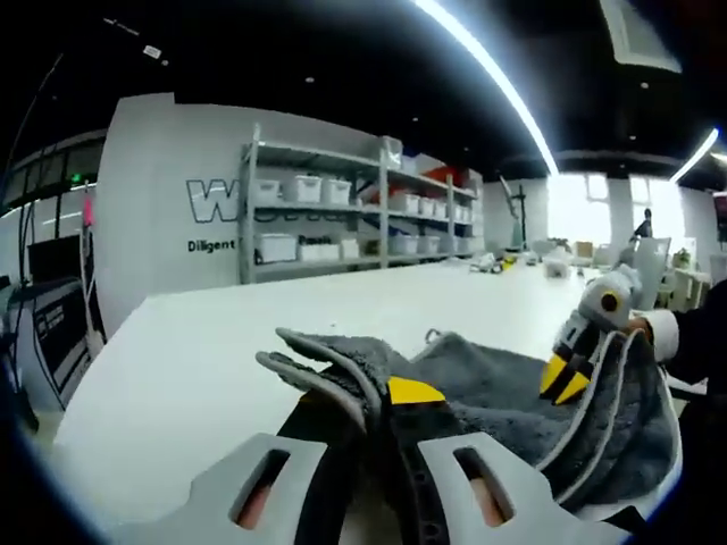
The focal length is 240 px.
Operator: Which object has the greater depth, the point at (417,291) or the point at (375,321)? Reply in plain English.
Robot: Ranking the point at (417,291) and the point at (375,321) by depth, the farther comes out as the point at (417,291).
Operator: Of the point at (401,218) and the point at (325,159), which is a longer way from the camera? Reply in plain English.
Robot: In terms of distance to the camera, between the point at (401,218) and the point at (325,159) the larger belongs to the point at (401,218).
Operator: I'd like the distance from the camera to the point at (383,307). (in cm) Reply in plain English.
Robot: The z-distance from the camera to the point at (383,307) is 59.2 centimeters.
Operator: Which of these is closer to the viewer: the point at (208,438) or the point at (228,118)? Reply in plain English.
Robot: Between the point at (228,118) and the point at (208,438), the nearer to the camera turns out to be the point at (208,438).
